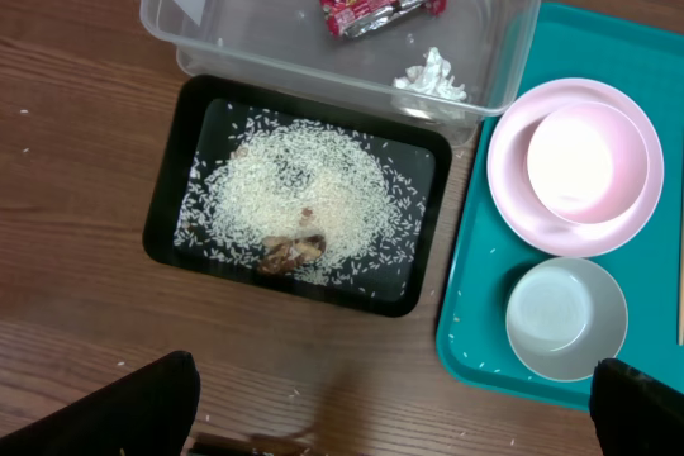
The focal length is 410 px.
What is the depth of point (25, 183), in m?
0.420
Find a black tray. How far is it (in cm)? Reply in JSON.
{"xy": [215, 105], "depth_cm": 42.7}
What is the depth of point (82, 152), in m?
0.423
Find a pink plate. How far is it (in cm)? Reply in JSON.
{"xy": [556, 236], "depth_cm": 43.2}
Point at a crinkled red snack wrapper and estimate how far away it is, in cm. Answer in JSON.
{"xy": [362, 20], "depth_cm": 39.5}
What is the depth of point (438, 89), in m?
0.393
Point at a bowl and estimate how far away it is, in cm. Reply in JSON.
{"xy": [568, 314], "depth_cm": 43.6}
